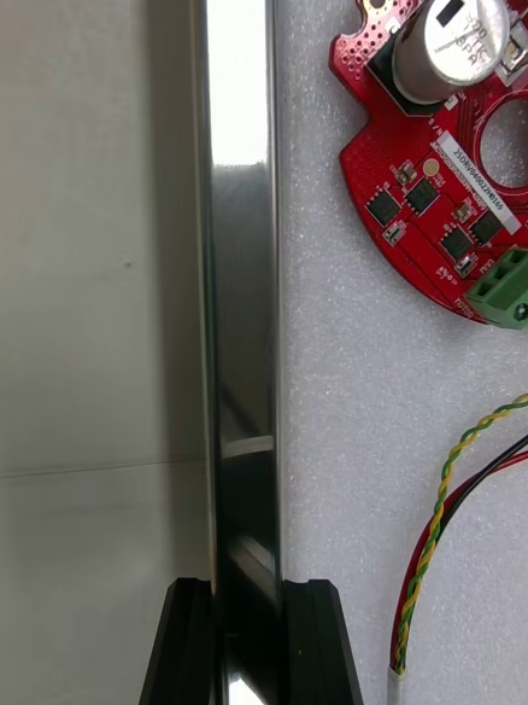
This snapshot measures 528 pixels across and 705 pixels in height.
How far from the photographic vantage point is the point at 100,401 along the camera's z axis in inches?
4.05

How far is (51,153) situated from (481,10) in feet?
0.304

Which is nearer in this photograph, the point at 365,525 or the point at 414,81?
the point at 414,81

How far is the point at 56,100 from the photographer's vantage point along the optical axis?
95mm

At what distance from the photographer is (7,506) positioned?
0.101 metres

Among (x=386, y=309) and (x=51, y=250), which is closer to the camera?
(x=51, y=250)

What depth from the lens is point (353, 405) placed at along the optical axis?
12.4cm

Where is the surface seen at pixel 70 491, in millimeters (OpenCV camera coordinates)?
(-43, 31, 104)

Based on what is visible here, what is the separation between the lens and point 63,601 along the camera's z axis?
108mm

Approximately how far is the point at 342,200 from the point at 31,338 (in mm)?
77

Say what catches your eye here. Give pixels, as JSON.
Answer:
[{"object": "metal tray", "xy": [242, 279]}]

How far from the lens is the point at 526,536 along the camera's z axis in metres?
0.144

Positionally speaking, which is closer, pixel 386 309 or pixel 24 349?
pixel 24 349

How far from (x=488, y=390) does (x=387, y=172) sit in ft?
0.216

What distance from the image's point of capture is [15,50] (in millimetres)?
92

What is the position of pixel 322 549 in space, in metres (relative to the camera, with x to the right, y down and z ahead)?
(0.016, 0.054, 0.128)

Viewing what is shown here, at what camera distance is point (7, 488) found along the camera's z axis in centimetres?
10.1
